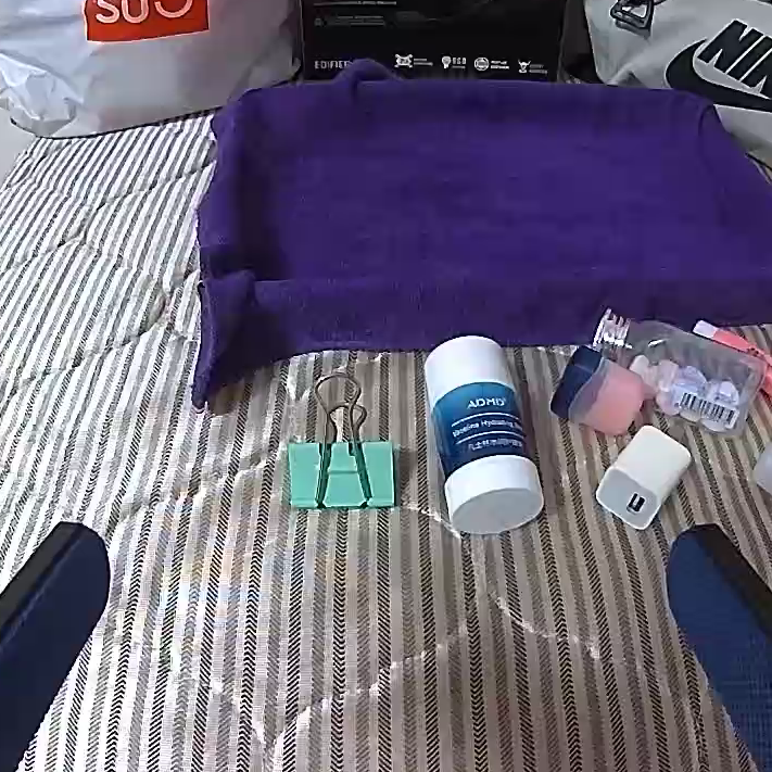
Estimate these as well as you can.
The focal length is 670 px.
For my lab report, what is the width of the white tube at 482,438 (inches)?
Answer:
Around 1.4 inches.
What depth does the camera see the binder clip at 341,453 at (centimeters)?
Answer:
Around 26.1 centimeters.
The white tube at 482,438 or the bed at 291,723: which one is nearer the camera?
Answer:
The bed.
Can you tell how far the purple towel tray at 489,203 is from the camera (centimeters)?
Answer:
Around 39.4 centimeters.
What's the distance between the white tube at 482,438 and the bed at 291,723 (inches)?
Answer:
Around 4.9 inches.
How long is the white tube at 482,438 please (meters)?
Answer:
Around 0.082 meters.
